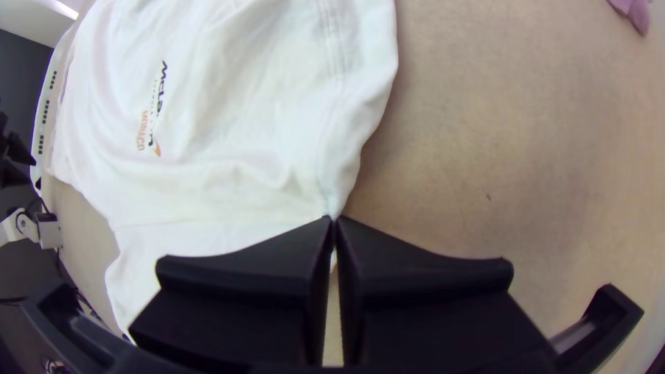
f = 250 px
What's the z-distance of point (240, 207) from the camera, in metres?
0.139

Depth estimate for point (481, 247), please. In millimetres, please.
114

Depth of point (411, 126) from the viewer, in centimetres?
12.1

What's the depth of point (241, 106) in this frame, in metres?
0.139

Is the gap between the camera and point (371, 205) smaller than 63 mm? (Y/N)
N

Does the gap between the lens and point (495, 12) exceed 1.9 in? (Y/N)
Y

